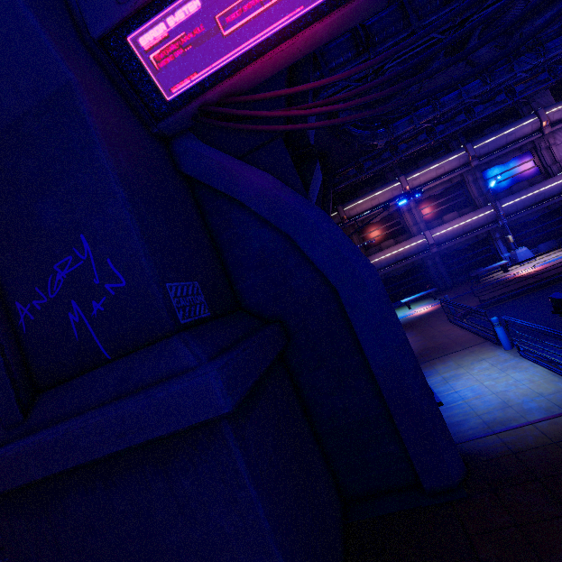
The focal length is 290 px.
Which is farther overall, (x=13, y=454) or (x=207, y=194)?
(x=207, y=194)

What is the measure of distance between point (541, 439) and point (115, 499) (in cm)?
718

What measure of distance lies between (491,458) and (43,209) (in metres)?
8.75

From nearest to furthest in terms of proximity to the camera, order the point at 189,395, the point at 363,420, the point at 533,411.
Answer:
the point at 189,395 → the point at 363,420 → the point at 533,411

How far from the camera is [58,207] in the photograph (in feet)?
13.7

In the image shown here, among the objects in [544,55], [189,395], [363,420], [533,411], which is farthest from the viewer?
[544,55]

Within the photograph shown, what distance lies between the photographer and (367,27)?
26.2 ft

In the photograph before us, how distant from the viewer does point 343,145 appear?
68.0 ft

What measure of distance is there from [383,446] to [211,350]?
4.24 meters

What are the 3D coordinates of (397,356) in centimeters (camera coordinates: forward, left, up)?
(528, -213, -139)

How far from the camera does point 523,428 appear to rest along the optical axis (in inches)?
230

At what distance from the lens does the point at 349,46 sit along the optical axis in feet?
26.7

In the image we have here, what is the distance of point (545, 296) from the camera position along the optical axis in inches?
509

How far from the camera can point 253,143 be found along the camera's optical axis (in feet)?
25.3

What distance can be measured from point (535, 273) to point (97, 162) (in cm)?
2100

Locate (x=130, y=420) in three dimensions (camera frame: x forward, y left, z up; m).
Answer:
(3.18, 1.66, -1.54)

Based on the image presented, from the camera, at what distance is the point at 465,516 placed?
460 cm

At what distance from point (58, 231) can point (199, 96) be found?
3394mm

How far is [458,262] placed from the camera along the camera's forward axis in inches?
886

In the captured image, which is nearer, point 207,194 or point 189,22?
point 189,22

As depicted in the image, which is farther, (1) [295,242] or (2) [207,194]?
(2) [207,194]

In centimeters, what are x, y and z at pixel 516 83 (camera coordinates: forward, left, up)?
(1832, -1493, 1253)

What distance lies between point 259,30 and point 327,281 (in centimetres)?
455
